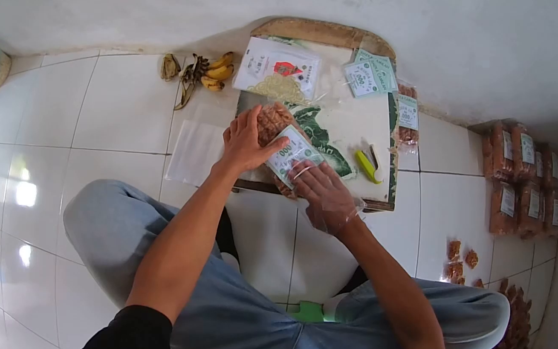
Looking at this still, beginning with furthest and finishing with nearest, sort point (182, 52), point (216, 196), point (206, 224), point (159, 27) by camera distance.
point (182, 52)
point (159, 27)
point (216, 196)
point (206, 224)

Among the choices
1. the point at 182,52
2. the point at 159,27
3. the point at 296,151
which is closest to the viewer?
the point at 296,151

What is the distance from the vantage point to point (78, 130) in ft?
2.388

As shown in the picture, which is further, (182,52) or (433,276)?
(182,52)

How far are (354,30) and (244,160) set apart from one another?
42.4 cm

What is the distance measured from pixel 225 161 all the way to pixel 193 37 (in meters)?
0.512

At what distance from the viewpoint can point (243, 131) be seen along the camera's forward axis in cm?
50.7

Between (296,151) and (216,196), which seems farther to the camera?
(296,151)

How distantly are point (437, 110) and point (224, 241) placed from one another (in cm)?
80.8

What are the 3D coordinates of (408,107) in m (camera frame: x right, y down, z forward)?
(0.388, -0.187, 0.683)

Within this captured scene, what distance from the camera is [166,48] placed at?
0.785 metres

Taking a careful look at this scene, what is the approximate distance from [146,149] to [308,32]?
1.902 feet

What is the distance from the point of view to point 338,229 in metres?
0.478

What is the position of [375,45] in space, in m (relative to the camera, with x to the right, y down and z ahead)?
(0.262, -0.323, 0.584)

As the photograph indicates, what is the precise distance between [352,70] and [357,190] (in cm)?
29.2

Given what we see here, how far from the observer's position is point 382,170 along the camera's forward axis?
1.862ft

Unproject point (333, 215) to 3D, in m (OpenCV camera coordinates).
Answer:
(0.104, 0.076, 0.481)

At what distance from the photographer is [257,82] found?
1.909 feet

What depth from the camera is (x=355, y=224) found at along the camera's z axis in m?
0.468

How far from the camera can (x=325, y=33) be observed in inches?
23.27

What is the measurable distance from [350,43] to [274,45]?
200 millimetres

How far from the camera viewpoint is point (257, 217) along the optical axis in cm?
71.1

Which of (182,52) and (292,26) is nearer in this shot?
(292,26)
